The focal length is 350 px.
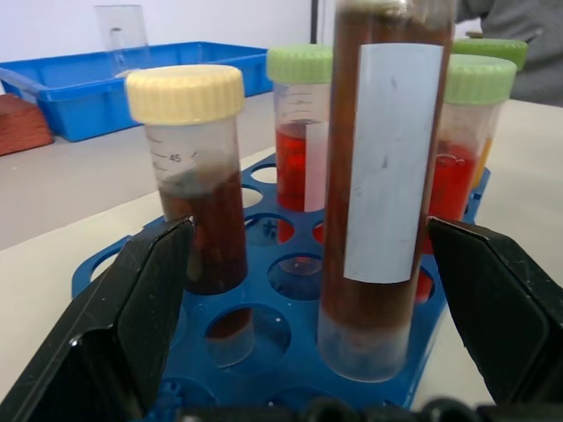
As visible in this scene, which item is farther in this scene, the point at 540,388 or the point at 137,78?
the point at 137,78

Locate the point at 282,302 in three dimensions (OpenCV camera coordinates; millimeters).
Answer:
(0, 33, 127)

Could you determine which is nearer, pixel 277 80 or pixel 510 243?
pixel 510 243

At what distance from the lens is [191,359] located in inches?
4.24

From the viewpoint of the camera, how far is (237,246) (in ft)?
0.417

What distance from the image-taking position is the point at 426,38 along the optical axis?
70 millimetres

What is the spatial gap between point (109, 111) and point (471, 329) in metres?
0.411

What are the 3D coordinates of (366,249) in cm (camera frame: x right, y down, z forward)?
(2.1, 1.0, 8.8)

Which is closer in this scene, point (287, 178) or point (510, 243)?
point (510, 243)

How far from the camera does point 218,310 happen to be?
125mm

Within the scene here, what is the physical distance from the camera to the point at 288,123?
164mm

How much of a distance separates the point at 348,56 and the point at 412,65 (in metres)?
0.014

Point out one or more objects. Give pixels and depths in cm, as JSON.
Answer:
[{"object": "cream-capped dark brown tube", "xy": [208, 225], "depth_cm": 11.8}]

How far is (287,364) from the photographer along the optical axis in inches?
4.18

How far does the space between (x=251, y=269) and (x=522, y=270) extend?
0.317 feet

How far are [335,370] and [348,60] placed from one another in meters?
0.086

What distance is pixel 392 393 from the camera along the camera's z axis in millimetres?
97

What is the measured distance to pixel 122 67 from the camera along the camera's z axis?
0.529 meters
